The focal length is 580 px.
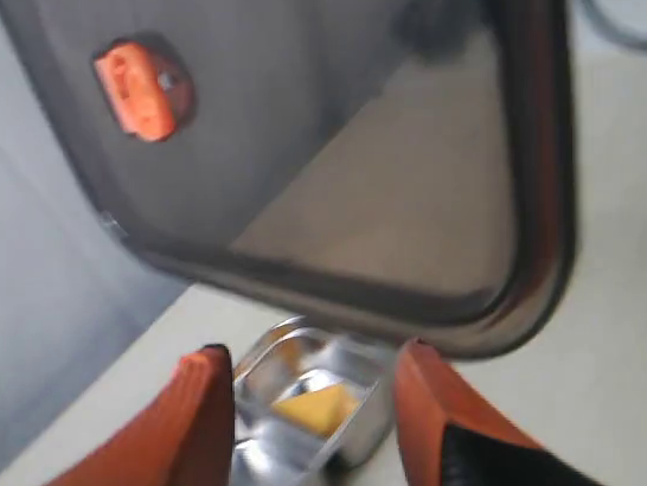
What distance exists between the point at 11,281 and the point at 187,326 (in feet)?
0.729

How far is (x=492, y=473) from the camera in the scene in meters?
0.074

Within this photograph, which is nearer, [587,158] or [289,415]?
[289,415]

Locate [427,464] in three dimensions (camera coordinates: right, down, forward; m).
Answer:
(0.017, 0.036, 0.096)

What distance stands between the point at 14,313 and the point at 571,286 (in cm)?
64.2

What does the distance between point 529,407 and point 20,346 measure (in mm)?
607

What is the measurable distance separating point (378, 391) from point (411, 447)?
0.368 metres

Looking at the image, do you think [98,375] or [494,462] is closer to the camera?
[494,462]

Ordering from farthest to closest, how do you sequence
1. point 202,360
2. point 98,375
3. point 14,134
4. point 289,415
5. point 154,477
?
point 98,375
point 14,134
point 289,415
point 202,360
point 154,477

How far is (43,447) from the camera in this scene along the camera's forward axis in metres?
0.664

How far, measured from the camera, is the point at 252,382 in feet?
1.820

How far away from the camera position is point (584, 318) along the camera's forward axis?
1.690 feet

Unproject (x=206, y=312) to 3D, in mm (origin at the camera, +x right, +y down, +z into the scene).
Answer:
(-153, 91, 761)

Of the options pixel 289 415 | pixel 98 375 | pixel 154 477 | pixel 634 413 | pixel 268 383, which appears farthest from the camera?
pixel 98 375

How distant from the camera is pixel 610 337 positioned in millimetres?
490

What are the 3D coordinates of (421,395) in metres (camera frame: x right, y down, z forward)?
(0.016, 0.025, 0.098)

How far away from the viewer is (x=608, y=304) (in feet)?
1.697

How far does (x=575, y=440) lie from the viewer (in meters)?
0.430

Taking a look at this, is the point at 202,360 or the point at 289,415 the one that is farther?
the point at 289,415

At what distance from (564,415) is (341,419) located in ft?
0.553

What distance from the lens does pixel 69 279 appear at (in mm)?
773

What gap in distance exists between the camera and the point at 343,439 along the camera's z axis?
439 millimetres

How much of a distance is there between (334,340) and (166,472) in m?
0.471
